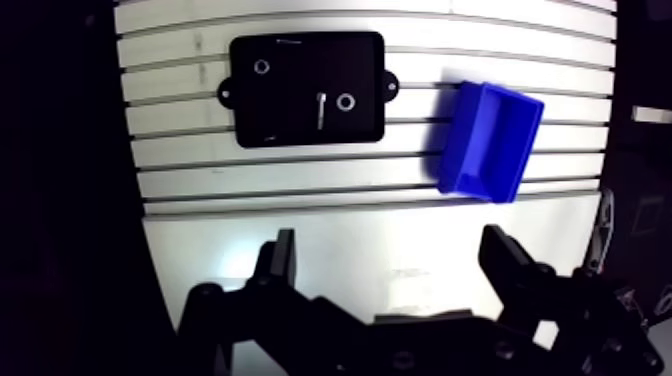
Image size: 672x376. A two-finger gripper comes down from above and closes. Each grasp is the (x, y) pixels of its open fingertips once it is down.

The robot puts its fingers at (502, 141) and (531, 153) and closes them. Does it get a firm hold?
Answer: Yes

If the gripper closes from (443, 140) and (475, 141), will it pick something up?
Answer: Yes

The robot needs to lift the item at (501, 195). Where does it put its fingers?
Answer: [[444, 135], [481, 121]]

